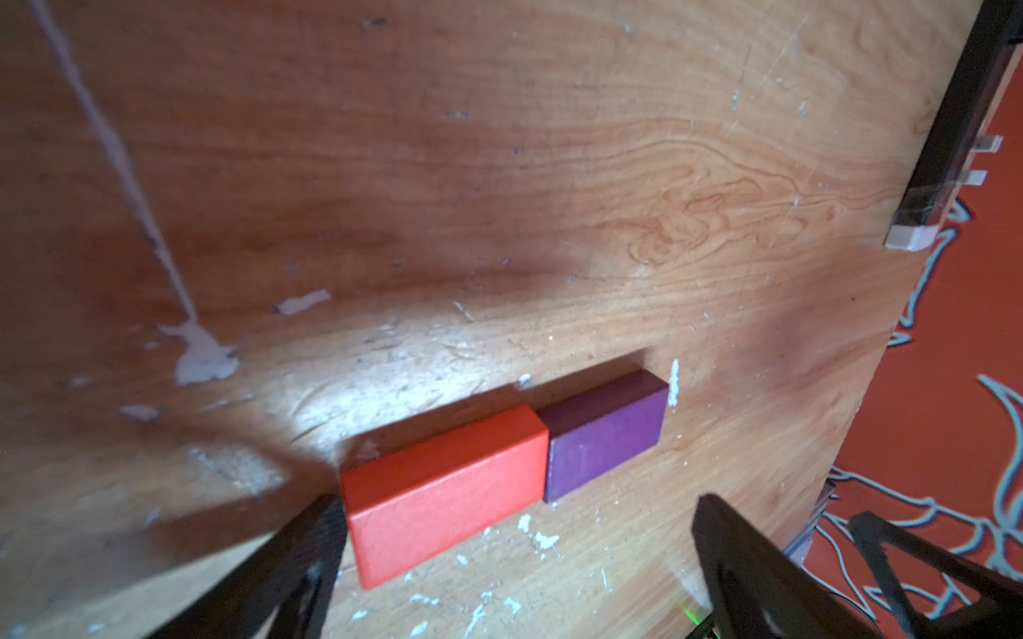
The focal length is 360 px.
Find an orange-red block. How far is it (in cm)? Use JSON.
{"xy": [442, 489], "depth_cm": 9.7}
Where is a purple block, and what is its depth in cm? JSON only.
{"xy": [605, 424], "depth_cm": 12.9}
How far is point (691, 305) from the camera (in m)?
0.16
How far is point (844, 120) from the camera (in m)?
0.18
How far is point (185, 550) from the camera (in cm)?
8.2
